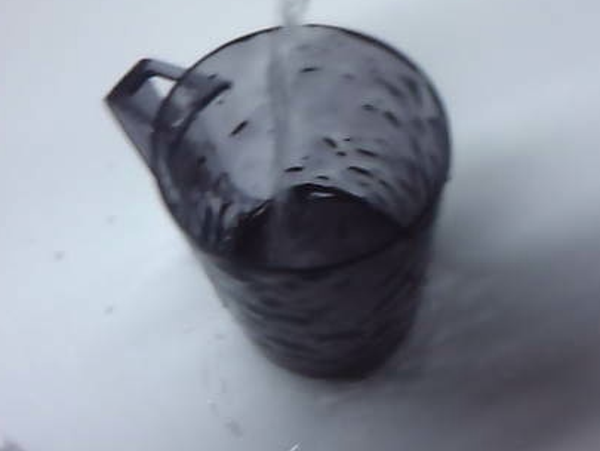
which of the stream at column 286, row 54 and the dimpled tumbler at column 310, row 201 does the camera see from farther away the dimpled tumbler
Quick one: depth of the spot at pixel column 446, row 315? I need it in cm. 24.5 centimetres
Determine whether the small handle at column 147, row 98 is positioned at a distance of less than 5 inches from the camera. no
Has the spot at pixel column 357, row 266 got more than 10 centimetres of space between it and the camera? yes
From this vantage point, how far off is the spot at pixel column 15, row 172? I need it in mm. 293 millimetres
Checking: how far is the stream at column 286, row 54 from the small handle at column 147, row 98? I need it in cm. 4.3 centimetres
